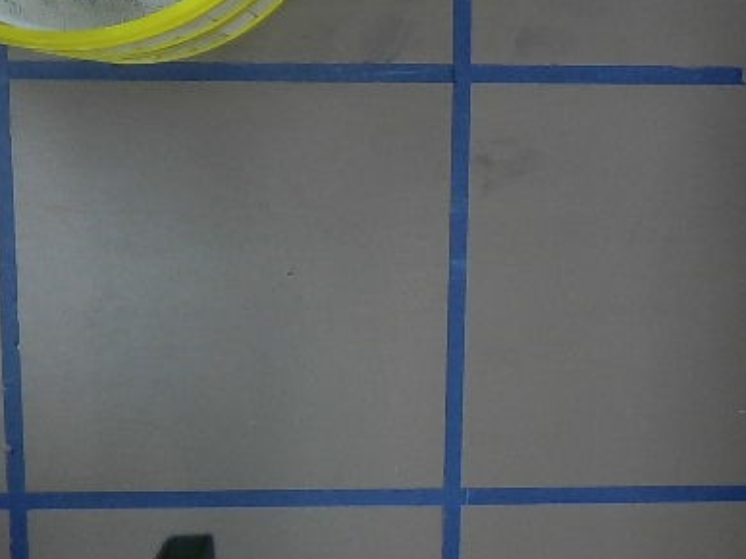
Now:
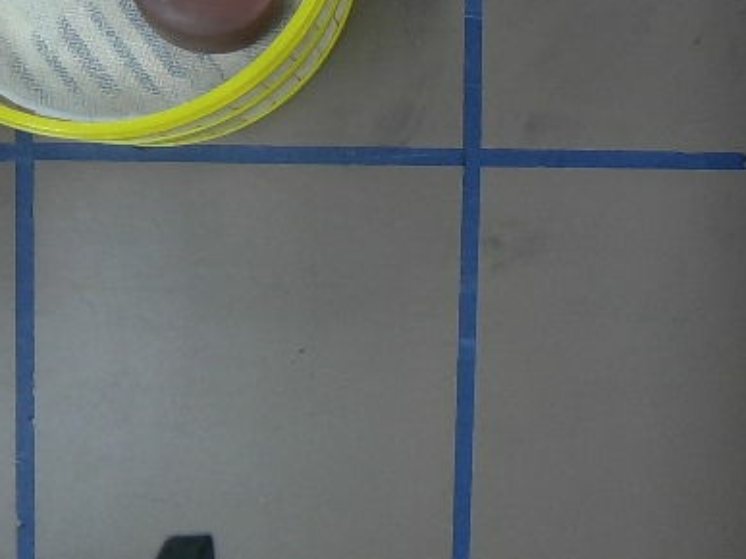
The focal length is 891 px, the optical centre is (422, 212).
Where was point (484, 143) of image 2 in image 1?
[474, 59]
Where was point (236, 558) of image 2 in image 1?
[226, 479]
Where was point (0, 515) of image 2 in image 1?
out of view
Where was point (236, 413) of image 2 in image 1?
[224, 336]
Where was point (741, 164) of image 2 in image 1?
[737, 79]
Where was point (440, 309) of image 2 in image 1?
[430, 230]
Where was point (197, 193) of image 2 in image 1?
[179, 113]
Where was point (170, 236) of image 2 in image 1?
[153, 157]
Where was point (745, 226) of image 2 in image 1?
[740, 143]
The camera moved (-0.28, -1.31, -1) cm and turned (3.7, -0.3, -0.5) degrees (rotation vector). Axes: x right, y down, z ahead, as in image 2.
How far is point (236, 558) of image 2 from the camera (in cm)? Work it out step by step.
Same point in image 1: (226, 479)
Lens distortion: small
Without the rotation = (226, 479) rotated by (-3.7, 0.3, 0.5) degrees = (224, 541)
Shift in y = 541 - 558 = -17 px
Pixels from centre = 541 - 212 = 329 px
Depth = (focal length × move down - pixels from centre × move ahead) / shift = (891 × (-1.31) - 329 × (-1)) / (-17) = (-1167.21 - (-329)) / (-17) = -838.21 / (-17) = 49.3 cm
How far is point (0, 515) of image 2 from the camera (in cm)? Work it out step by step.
Same point in image 1: out of view, so can't triangulate
Estimated depth ≈ 49.7 cm
